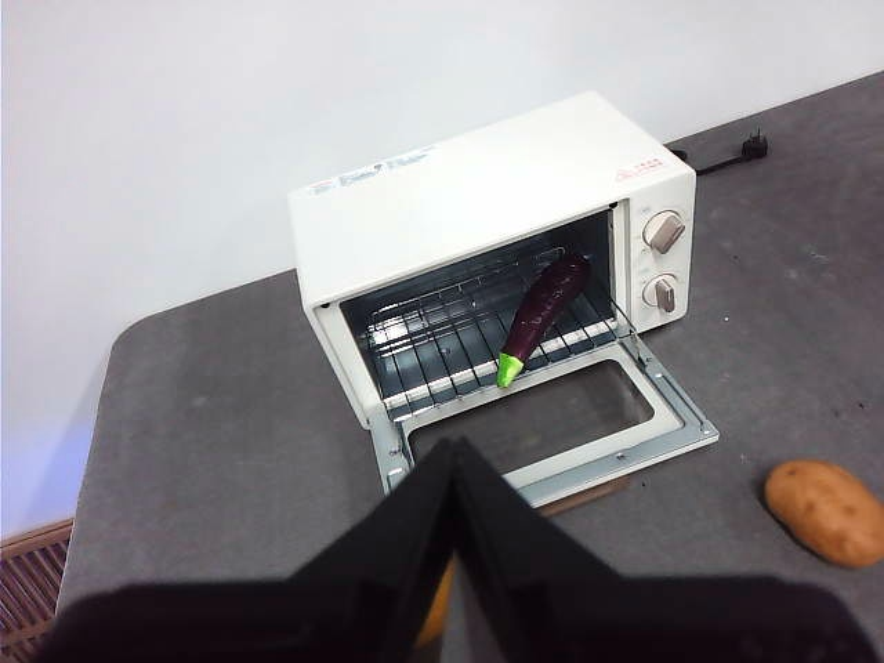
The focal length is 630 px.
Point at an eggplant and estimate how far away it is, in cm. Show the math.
Pixel: (562, 279)
Edges: (519, 306), (549, 328)
Apparent size = sqrt((549 - 519)**2 + (328 - 306)**2) = 37 px
Physical size ~ 3.6 cm
Distance = focal length * physical size / apparent size = 630 * 3.6 / 37 = 61.3 cm
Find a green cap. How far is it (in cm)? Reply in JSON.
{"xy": [511, 366], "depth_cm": 57.4}
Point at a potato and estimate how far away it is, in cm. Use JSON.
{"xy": [826, 507], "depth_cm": 46.6}
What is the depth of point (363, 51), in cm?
78.1
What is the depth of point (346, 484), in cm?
63.9
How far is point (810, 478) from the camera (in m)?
0.487
